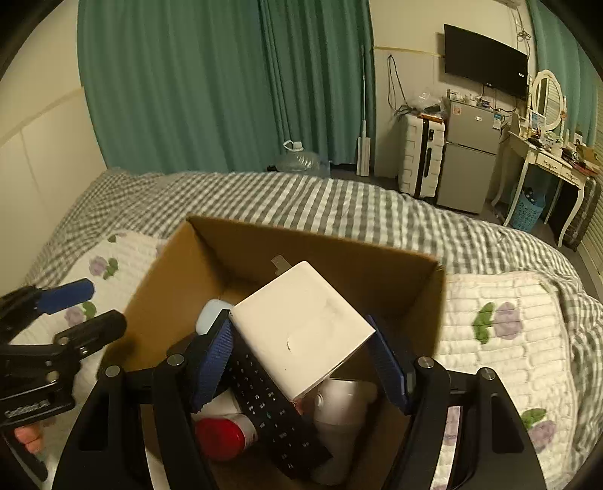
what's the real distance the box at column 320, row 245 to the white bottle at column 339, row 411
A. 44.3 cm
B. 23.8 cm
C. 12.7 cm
C
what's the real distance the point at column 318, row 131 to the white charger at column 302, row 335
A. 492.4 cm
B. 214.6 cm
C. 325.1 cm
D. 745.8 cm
B
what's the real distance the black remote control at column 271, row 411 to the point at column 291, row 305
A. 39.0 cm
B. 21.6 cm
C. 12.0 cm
C
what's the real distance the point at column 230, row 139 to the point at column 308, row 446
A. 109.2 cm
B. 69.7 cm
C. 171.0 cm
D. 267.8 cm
C
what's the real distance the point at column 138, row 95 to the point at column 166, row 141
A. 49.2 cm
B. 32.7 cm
B
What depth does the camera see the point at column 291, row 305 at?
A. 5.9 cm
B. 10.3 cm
B
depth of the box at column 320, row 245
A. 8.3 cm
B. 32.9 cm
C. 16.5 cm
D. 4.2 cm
C
